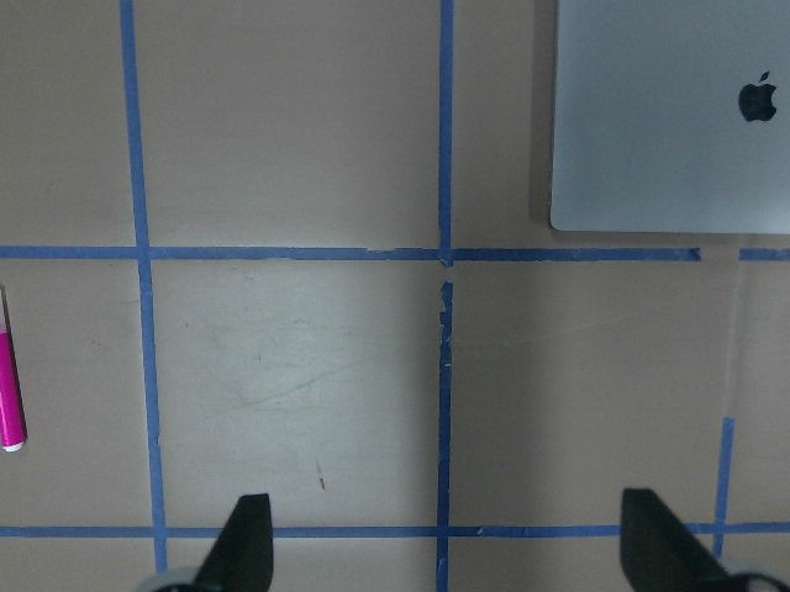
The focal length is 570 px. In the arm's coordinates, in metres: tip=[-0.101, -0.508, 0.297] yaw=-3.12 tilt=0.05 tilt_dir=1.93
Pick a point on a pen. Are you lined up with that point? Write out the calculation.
Pen: at (12, 419)
Where the gripper would land: (407, 312)
Gap right in the image ~ -0.322 m
Gap up in the image ~ -0.084 m
Image right, in the arm's axes = (cos(yaw), sin(yaw)) = (cos(-3.12), sin(-3.12)) = (-1.000, -0.022)
Image up, in the arm's axes = (-sin(yaw), cos(yaw)) = (0.022, -1.000)
Move = gap right * image right + gap up * image up = -0.322 * (-1.000, -0.022) + (-0.084) * (0.022, -1.000) = (0.320, 0.091) m
New position = tip + move = (-0.101, -0.508) + (0.320, 0.091) = (0.219, -0.417) m
Length of the move = sqrt(0.320**2 + 0.091**2) = 0.333 m
Lined up (within 0.02 m)? 0.333 >= 0.02, so no
